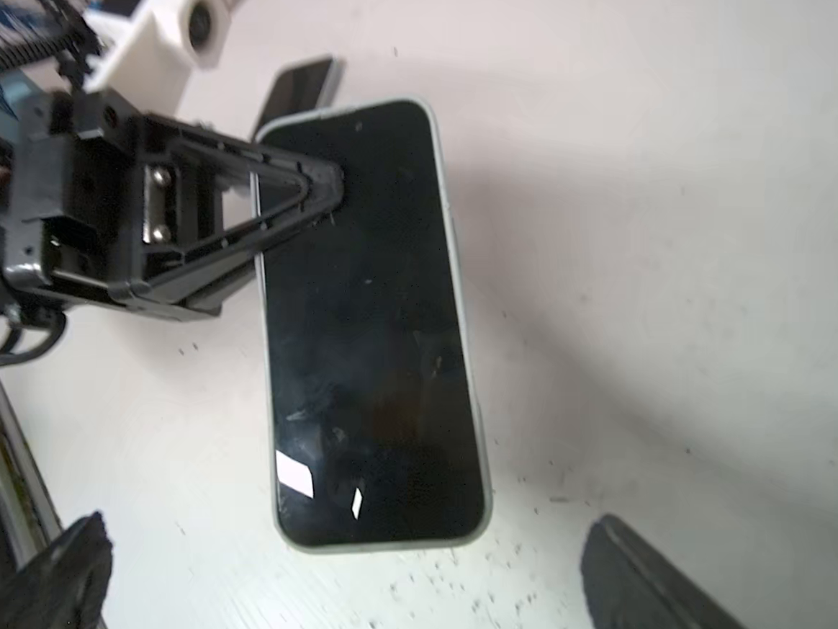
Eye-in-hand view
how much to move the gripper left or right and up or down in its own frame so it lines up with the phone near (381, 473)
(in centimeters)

right by 1.3 / down by 4.6

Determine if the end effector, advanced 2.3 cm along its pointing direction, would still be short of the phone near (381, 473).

yes

